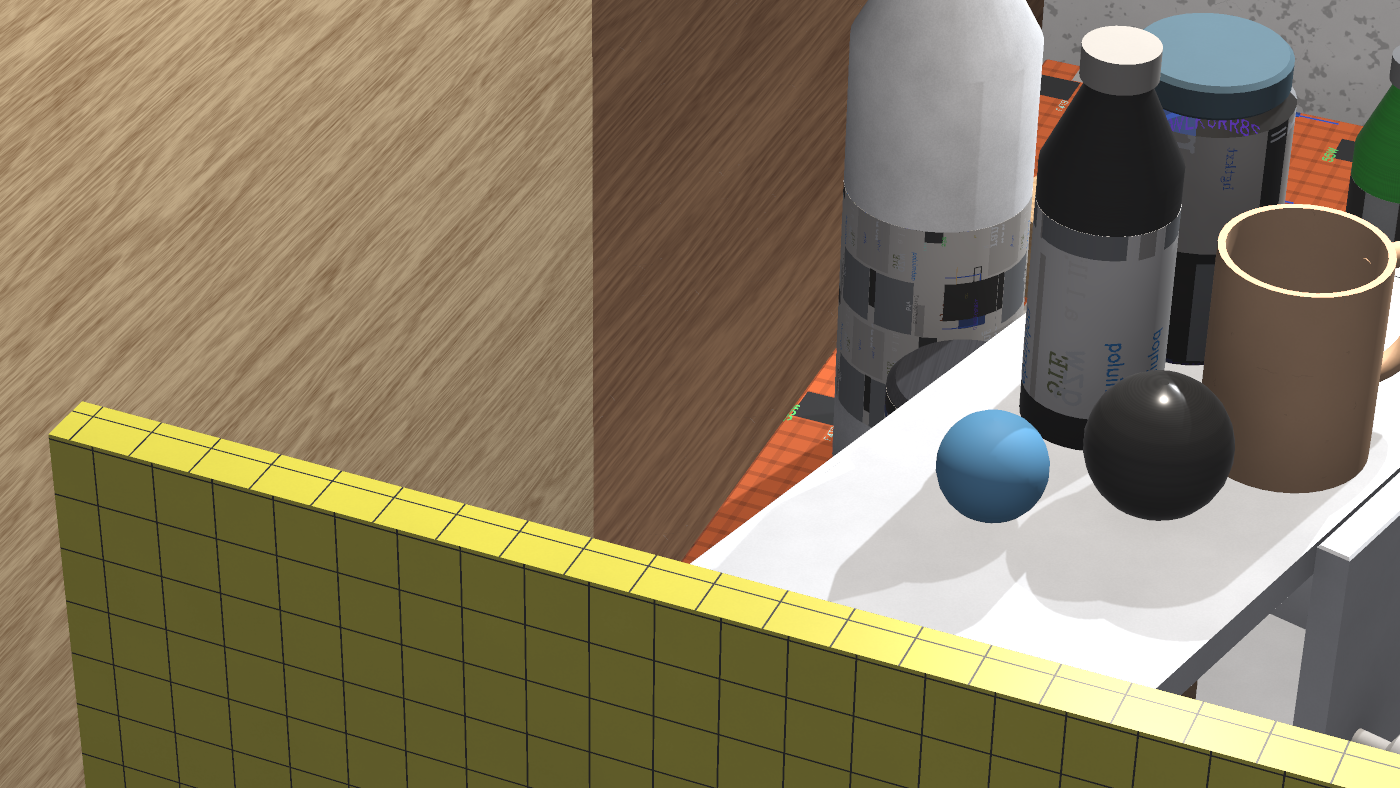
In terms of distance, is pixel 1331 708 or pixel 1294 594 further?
pixel 1294 594

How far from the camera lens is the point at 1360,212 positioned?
5.890 feet

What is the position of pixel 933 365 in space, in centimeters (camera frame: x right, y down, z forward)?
(10.6, -1.3, 163.5)

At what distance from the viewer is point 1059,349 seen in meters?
1.384

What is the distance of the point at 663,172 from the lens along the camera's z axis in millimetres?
3674

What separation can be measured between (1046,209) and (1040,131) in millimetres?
680

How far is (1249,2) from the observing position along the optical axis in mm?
2059

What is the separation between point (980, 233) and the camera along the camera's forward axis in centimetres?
164.9

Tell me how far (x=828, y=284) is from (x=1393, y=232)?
1.729m

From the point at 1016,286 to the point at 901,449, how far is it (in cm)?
29.9

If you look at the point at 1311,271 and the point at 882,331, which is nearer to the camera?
the point at 1311,271

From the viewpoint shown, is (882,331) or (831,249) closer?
(882,331)

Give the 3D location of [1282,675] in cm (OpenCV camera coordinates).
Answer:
(25.9, 12.5, 160.5)

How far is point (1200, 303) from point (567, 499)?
100.7 centimetres

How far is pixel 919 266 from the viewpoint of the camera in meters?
1.656

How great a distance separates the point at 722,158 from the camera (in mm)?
3699

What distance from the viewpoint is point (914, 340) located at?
1679 millimetres
